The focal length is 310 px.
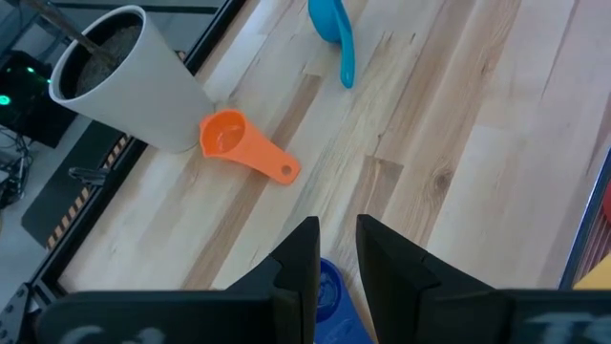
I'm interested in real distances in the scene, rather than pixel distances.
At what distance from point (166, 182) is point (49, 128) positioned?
281.7cm

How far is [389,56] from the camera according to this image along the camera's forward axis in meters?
0.356

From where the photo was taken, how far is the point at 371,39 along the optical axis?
1.237 feet

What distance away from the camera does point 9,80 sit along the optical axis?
221.6cm

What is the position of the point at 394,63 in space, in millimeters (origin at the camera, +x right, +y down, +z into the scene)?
(98, -126, 349)

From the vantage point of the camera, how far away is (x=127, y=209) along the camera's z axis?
41.4 centimetres

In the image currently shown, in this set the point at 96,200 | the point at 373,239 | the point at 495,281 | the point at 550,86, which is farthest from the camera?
the point at 96,200

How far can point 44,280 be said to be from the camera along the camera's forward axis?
1.296 feet

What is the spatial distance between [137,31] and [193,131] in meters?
0.128

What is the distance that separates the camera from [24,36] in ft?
8.669

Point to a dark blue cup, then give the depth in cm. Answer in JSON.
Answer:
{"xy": [326, 288], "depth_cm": 26.1}

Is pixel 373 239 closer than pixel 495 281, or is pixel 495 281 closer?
pixel 373 239

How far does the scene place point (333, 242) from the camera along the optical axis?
287mm

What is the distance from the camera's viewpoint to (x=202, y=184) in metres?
0.382

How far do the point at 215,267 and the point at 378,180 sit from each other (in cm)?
19.1

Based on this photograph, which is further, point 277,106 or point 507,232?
point 277,106

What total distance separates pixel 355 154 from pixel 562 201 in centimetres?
17.3

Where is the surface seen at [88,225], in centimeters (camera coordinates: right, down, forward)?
(-30.5, 6.9, 42.4)
